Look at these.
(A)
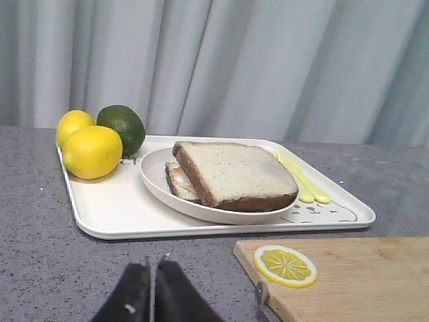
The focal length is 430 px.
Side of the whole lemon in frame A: left.
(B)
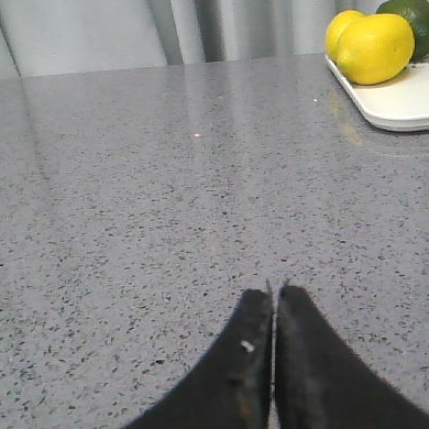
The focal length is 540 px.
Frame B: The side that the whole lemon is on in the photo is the right.
